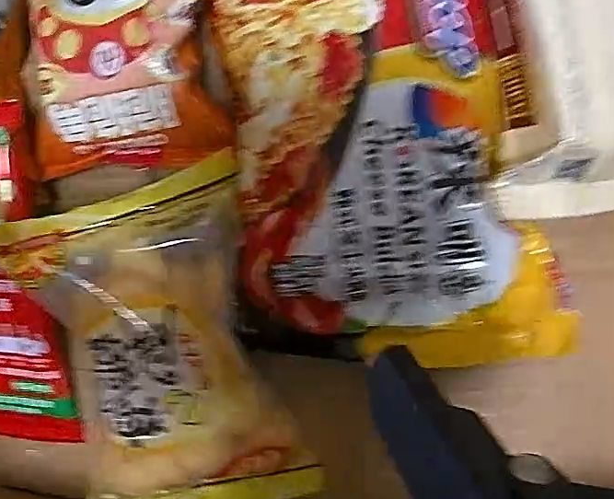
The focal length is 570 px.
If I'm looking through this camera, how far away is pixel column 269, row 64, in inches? 6.1 inches.
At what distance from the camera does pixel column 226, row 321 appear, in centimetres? 16.9 centimetres.
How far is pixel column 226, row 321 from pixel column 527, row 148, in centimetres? 10.0 centimetres.
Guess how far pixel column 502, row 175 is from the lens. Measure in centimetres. 14.4 centimetres.
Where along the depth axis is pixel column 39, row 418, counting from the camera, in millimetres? 188 millimetres.
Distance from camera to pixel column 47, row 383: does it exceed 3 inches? Yes.
